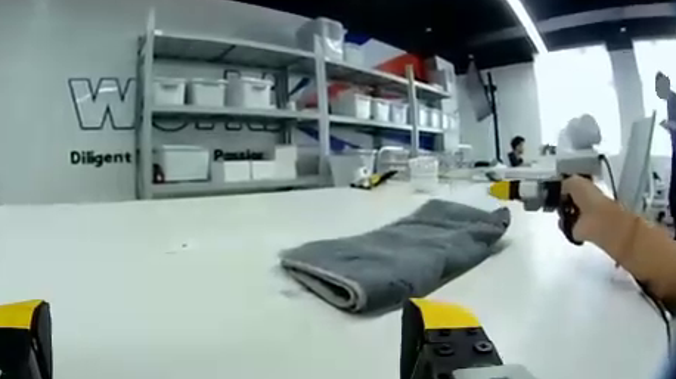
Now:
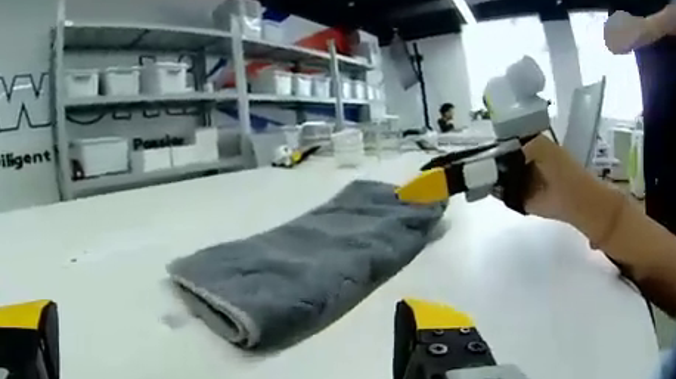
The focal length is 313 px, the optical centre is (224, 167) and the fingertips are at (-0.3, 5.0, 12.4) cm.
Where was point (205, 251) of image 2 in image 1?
[311, 244]
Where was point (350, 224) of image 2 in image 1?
[428, 232]
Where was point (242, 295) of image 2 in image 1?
[351, 272]
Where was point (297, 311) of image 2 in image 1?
[394, 287]
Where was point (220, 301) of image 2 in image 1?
[334, 275]
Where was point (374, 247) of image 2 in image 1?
[448, 248]
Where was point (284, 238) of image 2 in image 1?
[375, 238]
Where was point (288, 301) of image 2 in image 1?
[387, 278]
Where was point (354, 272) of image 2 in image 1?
[433, 265]
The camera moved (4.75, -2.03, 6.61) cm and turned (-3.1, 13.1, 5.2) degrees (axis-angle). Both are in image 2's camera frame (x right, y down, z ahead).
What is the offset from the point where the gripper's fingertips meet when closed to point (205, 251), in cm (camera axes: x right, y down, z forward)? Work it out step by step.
Match in image 1: (311, 244)
Lens distortion: too large to triangulate
Estimated depth ≈ 31.4 cm
Right of the camera ≈ -1.9 cm
Down from the camera ≈ 8.6 cm
From the fingertips = (right, down, depth) − fingertips = (-1.9, 8.6, 31.4) − (-0.3, 5.0, 12.4) = (-1.6, 3.6, 19.0) cm
If I closed now, would that point be between the fingertips? no
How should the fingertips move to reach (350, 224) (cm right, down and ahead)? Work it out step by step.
Match in image 1: (428, 232)
Lens distortion: too large to triangulate
Estimated depth ≈ 32.9 cm
Right of the camera ≈ 14.3 cm
Down from the camera ≈ 6.5 cm
From the fingertips = (right, down, depth) − fingertips = (14.3, 6.5, 32.9) − (-0.3, 5.0, 12.4) = (14.6, 1.5, 20.5) cm
If I closed now, would that point be between the fingertips? no
